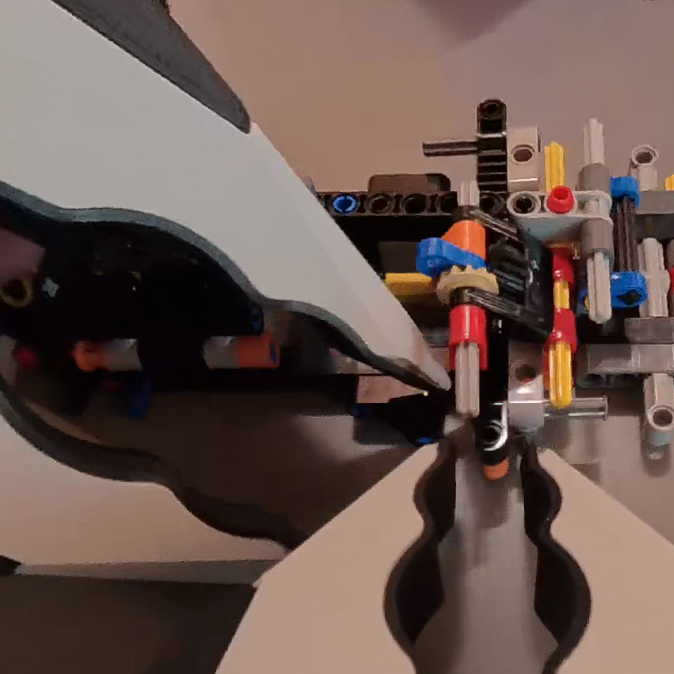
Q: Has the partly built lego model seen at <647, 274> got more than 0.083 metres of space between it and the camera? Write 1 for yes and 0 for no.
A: 1
